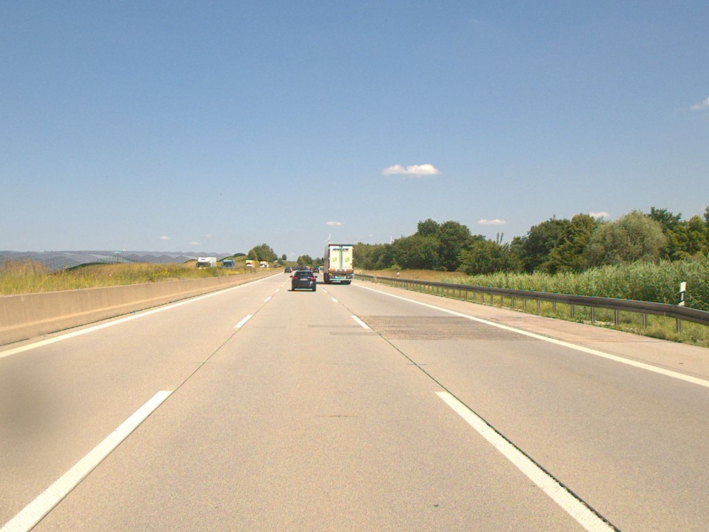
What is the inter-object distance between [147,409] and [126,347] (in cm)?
735

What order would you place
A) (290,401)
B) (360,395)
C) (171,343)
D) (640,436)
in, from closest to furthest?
(640,436) → (290,401) → (360,395) → (171,343)

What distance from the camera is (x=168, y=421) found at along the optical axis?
832 centimetres

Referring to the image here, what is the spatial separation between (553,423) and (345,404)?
2318 millimetres

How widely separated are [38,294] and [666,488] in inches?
623

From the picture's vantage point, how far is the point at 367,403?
381 inches

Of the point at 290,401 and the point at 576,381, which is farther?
the point at 576,381

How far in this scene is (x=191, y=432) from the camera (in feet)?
25.0

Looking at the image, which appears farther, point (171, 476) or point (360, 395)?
point (360, 395)

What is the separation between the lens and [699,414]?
30.2ft

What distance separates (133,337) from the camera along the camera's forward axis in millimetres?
18172

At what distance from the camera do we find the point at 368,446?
7.20m

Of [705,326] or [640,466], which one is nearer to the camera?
[640,466]

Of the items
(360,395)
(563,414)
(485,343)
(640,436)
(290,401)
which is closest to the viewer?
(640,436)

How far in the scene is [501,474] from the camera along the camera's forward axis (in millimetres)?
6422

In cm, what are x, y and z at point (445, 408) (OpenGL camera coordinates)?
(102, -152, -934)

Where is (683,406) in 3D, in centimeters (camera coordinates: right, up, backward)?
(383, -156, -981)

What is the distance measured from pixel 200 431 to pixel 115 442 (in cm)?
84

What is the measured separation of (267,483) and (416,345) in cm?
1142

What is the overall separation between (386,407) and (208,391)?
240 cm

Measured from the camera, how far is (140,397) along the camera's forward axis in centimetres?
971

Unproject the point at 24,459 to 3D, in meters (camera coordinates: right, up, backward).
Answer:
(-2.65, -1.48, -6.55)

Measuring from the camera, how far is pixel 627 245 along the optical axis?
77279 millimetres
